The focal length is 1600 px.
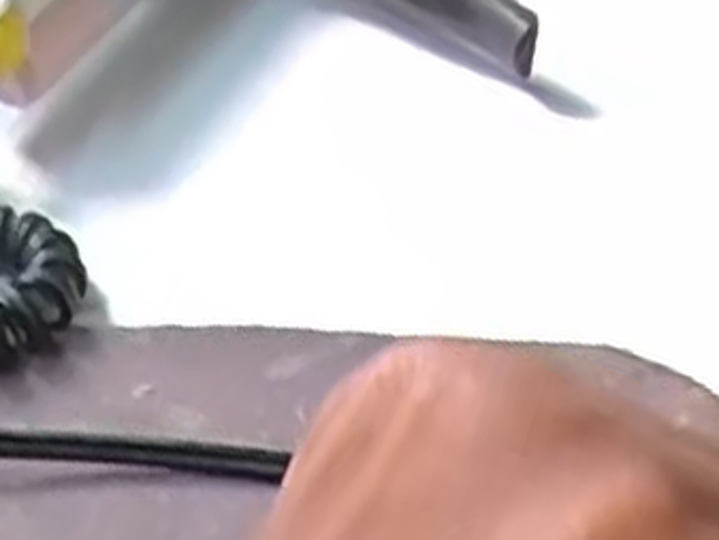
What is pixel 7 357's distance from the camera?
1.078 feet

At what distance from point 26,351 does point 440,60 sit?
0.482ft

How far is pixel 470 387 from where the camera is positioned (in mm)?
146

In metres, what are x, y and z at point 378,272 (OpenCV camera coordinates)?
(0.006, 0.001, 0.497)

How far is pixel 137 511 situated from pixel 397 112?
0.607ft

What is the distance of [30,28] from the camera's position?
388 millimetres

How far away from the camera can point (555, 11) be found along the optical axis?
48.6 cm

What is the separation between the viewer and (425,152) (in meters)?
0.45

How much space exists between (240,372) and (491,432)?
0.613ft

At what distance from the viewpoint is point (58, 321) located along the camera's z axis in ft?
1.11

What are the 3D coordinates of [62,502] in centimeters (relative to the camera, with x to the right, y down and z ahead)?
(-5.6, 4.4, 29.9)

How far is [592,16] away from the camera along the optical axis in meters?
0.48

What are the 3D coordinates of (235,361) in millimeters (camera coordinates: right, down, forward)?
(-25, 19, 328)

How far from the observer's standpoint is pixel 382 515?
143 mm

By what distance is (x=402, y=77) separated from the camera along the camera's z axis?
0.44 m
